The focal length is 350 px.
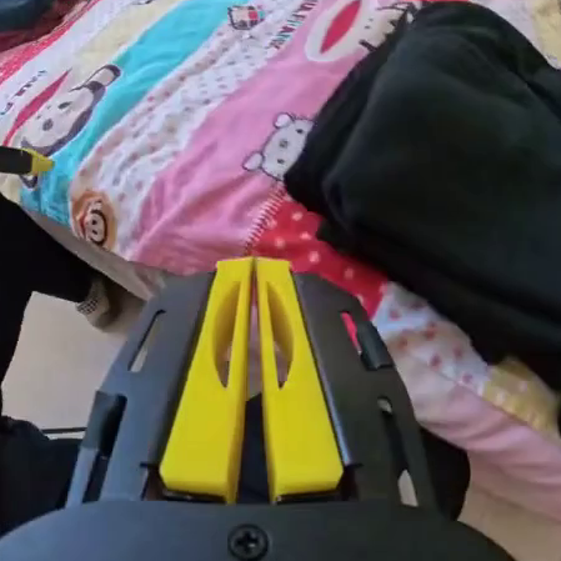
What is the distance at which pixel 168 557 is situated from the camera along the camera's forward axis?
1.62 inches

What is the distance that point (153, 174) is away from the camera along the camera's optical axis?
30.6 centimetres

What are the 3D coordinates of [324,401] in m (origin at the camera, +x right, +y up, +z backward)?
(0.010, -0.026, -0.074)

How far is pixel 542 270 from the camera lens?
0.186m

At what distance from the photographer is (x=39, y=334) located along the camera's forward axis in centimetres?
99.1

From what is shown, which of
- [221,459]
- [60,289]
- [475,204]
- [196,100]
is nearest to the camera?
[221,459]

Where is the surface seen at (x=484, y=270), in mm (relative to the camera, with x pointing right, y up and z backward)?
(122, 6, -191)

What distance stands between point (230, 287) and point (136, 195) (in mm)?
245

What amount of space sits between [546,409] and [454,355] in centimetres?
8.9

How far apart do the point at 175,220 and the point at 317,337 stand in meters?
0.232

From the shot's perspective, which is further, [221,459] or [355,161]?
[355,161]

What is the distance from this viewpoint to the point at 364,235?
0.214 metres

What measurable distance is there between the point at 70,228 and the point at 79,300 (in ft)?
1.874

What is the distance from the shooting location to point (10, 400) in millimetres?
922

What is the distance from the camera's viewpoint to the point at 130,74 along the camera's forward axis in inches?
14.97

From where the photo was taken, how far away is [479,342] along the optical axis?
219mm

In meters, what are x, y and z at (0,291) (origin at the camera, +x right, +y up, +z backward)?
(-0.396, -0.018, -0.399)

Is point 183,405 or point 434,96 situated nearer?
point 183,405

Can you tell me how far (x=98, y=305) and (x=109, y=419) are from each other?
0.910 meters

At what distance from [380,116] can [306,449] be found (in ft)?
0.683

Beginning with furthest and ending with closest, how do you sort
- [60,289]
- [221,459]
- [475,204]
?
[60,289] → [475,204] → [221,459]

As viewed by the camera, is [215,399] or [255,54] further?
[255,54]

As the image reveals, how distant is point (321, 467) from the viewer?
6.2 cm
